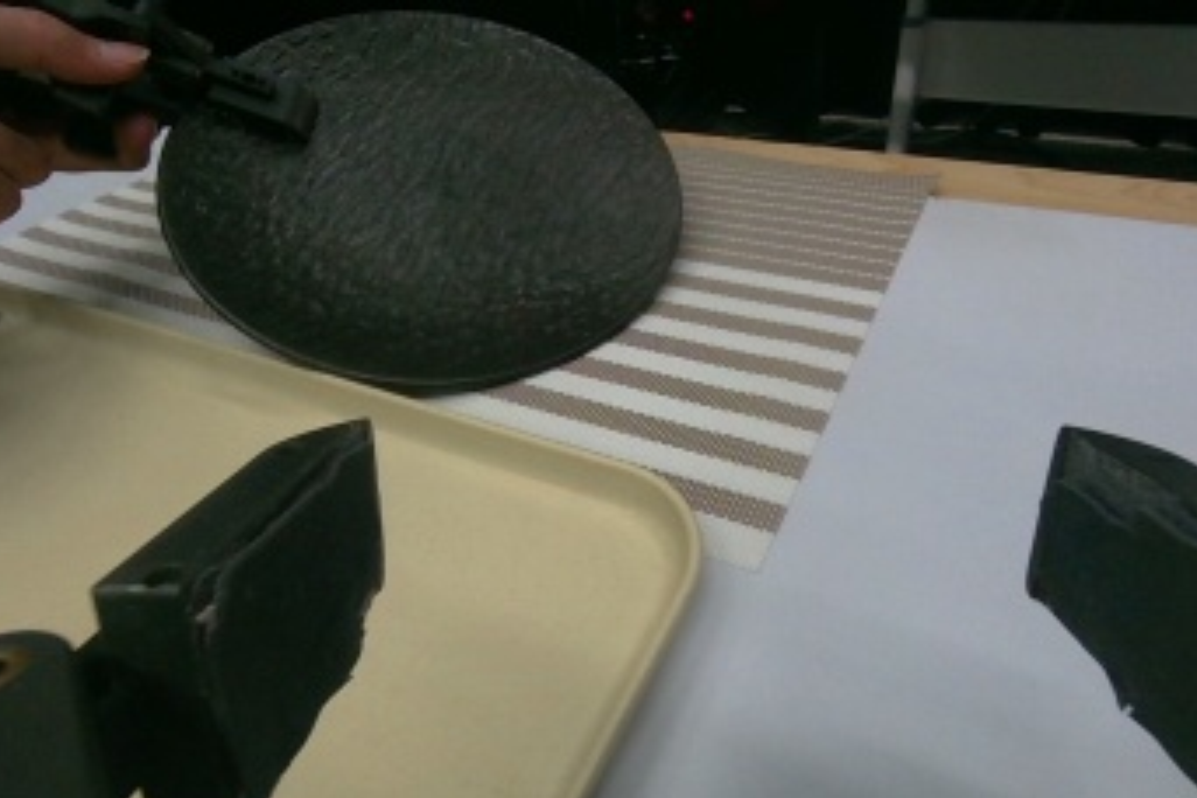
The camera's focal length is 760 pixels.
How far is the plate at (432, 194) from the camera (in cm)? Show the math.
Physical size: about 21.2 cm
Edges: (166, 137), (672, 263)
Size in pixels = sqrt((672 - 166)^2 + (263 - 137)^2) = 521 px
Distance = focal length * physical size / size in pixels = 760 * 21.2 / 521 = 30.9 cm
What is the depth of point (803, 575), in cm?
20.3
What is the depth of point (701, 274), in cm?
32.7
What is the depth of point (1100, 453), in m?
0.075
